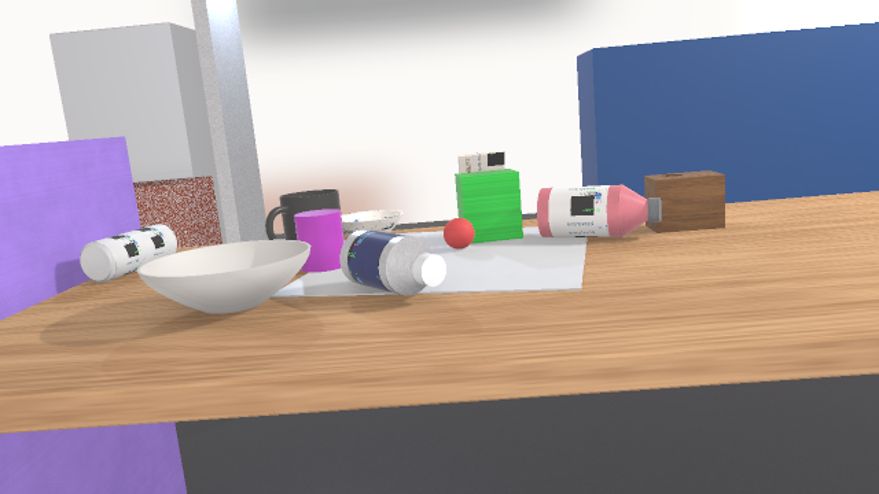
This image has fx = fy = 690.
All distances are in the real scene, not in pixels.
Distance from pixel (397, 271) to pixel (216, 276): 16.2 centimeters
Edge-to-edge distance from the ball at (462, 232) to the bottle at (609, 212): 8.1 centimeters
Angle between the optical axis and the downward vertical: 79 deg
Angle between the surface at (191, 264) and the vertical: 38 deg
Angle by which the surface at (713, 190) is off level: 90 deg
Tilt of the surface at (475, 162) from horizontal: 73 deg
